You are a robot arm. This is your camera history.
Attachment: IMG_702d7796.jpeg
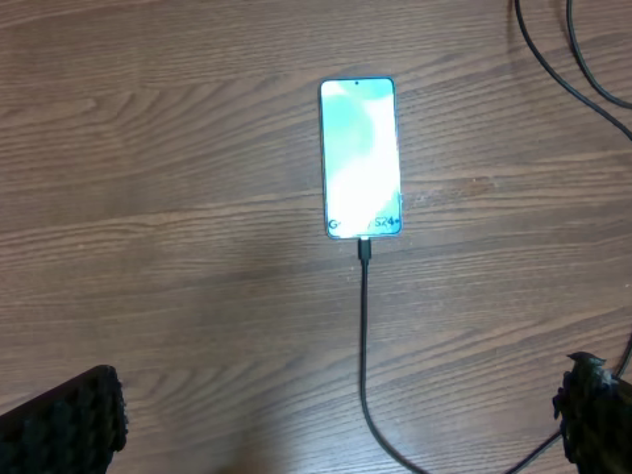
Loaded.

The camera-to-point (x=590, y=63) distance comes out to 43 cm.
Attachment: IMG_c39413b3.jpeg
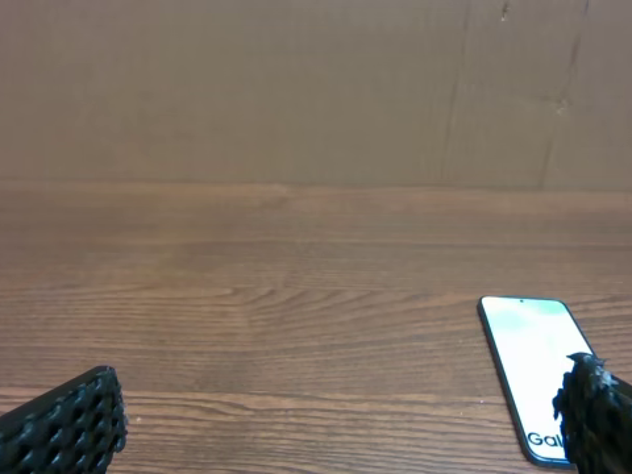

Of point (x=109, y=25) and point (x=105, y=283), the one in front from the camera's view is point (x=105, y=283).
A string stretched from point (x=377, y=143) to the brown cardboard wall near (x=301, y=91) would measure 13 cm.
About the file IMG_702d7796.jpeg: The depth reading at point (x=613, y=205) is 43 cm.
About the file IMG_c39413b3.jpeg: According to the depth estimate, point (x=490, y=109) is 57 cm from the camera.
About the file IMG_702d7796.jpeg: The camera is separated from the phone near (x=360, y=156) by 42 cm.
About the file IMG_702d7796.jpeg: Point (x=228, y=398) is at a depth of 44 cm.
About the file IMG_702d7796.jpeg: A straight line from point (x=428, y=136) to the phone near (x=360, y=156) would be 7 cm long.
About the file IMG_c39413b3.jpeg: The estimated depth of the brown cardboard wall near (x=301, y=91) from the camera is 56 cm.
